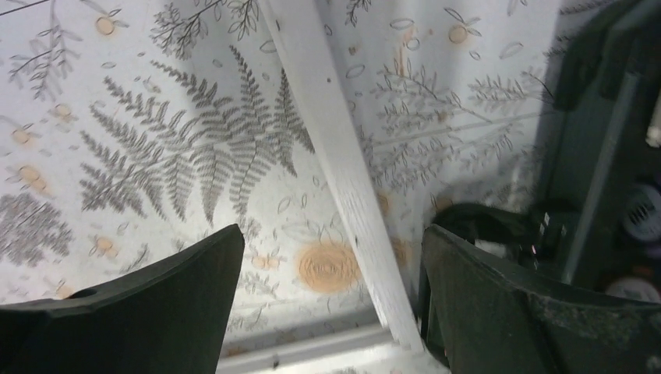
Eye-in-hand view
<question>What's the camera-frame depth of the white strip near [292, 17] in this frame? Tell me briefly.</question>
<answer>The white strip near [292, 17] sits about 0.159 m away.</answer>
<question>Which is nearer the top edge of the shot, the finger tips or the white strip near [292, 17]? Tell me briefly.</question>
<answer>The white strip near [292, 17] is closer to the top edge than the finger tips.</answer>
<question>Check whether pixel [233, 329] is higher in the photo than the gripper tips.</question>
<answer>No.</answer>
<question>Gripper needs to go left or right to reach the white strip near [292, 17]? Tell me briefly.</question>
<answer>Left, no doubt.</answer>
